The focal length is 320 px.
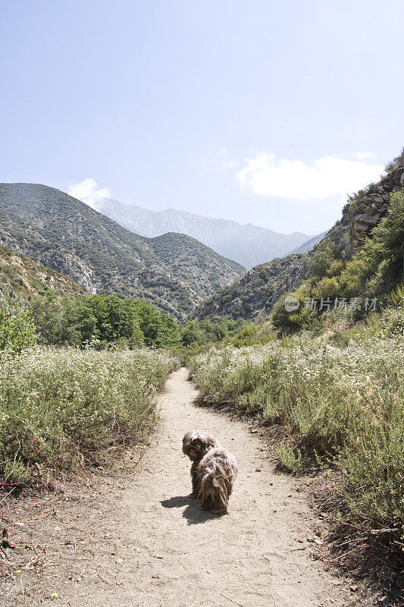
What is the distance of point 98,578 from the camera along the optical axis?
2.17 meters

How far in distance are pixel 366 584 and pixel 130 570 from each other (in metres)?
1.57

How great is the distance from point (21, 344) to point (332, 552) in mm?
6938

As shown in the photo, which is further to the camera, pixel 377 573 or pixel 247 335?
pixel 247 335

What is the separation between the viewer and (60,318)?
3450 cm

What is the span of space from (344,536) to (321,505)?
61cm

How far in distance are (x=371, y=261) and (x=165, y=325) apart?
132 feet

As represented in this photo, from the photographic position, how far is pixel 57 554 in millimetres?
2365

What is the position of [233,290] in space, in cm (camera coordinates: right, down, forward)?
(717, -288, 7319)

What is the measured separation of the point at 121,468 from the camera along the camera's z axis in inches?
161

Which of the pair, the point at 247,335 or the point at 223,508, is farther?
the point at 247,335

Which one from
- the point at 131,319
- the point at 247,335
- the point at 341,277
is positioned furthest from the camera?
the point at 131,319

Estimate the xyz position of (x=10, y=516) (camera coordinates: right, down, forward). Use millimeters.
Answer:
(-1607, 1782, 2660)

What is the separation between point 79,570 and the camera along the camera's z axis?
7.30 ft

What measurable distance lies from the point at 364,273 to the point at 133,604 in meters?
16.3

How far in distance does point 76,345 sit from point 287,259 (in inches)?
2825

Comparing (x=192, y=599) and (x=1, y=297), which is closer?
(x=192, y=599)

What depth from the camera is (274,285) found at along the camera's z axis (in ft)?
216

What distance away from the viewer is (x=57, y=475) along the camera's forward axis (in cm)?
333

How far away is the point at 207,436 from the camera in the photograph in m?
3.62

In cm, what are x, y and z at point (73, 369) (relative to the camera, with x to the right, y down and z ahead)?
(-176, 91, 433)

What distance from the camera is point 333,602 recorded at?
1934 millimetres

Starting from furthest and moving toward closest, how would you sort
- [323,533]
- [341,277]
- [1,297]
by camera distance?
[341,277] > [1,297] > [323,533]
